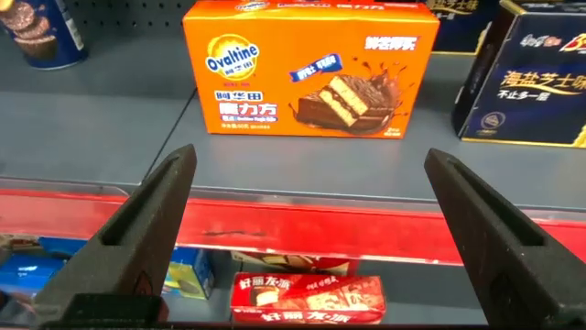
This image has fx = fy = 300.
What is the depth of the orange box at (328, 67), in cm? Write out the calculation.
Actual span ~ 17.0 cm
Edge pixels: (192, 64), (423, 70)
Span in the image = sqrt((423 - 192)**2 + (70 - 64)**2) = 231 px
Depth = focal length * actual span / span in the image = 300 * 17.0 / 231 = 22.1 cm
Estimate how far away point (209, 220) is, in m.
0.224
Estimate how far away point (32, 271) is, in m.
0.473
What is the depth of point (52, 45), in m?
0.354
